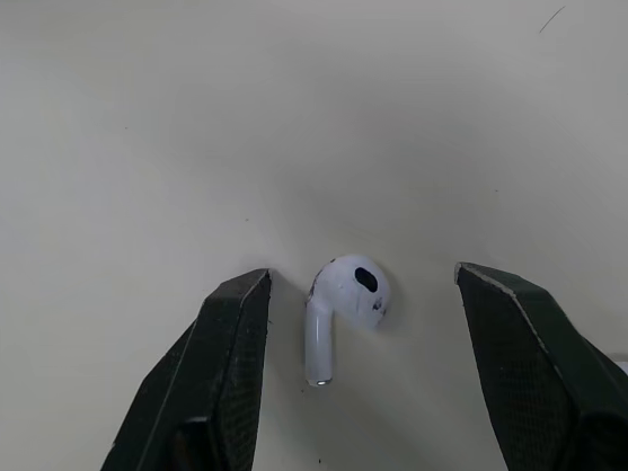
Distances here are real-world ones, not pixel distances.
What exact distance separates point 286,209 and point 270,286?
0.02 meters

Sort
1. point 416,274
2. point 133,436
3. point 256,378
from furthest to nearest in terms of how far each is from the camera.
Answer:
point 416,274
point 256,378
point 133,436

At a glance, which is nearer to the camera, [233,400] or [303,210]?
[233,400]

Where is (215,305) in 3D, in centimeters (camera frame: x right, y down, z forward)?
(-1.7, 1.2, 7.7)

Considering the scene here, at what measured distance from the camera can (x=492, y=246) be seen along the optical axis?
10.7 centimetres

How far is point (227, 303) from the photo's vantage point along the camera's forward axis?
3.04 inches

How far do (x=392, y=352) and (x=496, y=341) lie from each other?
0.095 ft

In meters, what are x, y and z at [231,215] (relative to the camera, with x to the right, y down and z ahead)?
(-0.019, -0.005, 0.106)

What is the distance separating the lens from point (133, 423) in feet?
0.20

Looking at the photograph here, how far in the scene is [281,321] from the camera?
0.10 metres

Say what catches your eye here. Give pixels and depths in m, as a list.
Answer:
- white earbud (345, 301): 0.102 m

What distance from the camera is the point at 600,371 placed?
0.06 m

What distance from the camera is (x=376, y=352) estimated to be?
102 mm

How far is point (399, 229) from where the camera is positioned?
0.11 m

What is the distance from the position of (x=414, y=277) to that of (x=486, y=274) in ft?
0.06

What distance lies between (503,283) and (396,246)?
0.03 metres

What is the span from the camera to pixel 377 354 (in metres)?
0.10

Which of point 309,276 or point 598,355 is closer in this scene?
point 598,355
